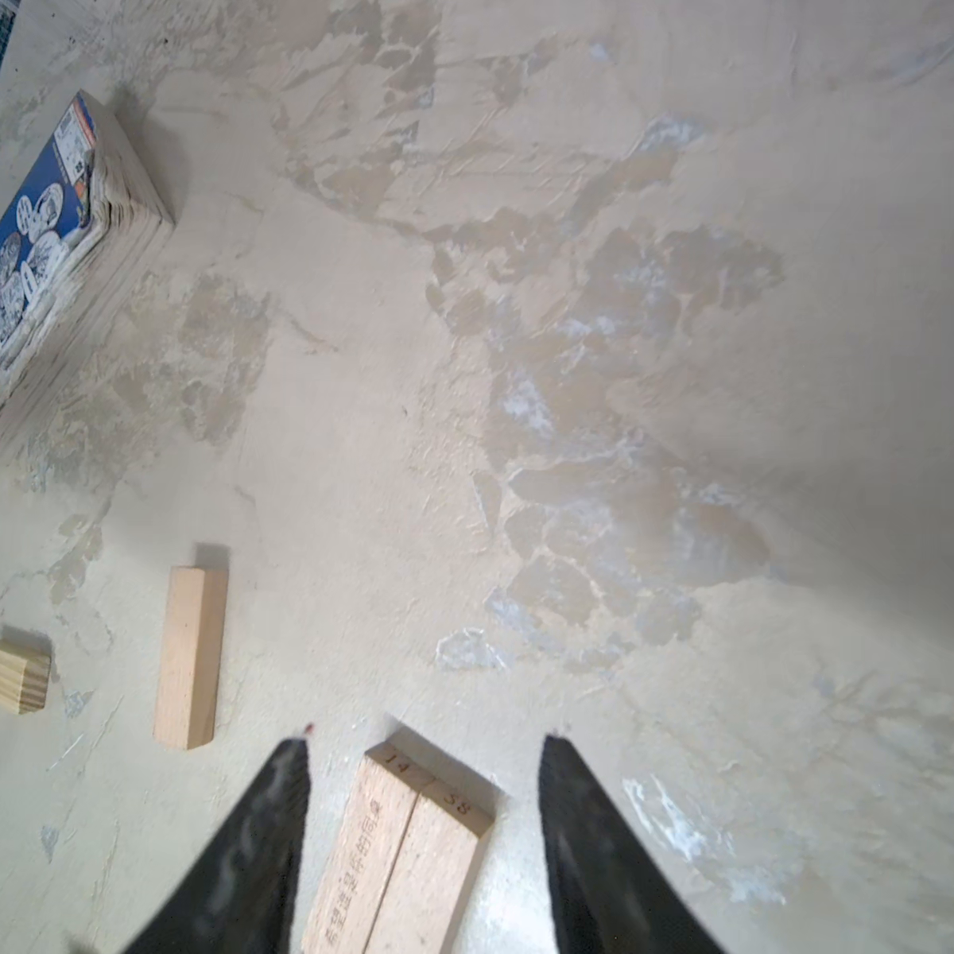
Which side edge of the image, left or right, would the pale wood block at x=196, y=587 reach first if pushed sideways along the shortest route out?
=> left
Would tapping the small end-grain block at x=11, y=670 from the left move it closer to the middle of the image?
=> yes
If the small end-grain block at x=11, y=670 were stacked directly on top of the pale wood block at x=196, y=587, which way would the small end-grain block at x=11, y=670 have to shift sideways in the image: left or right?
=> right
